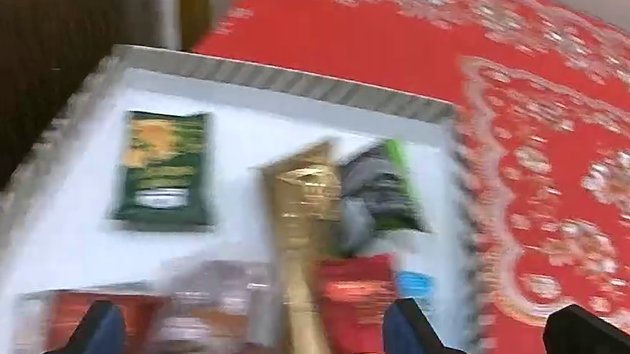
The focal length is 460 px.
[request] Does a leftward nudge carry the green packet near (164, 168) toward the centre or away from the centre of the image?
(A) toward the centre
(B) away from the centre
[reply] (B) away from the centre
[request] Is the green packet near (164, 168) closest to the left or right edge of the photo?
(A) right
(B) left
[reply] (B) left
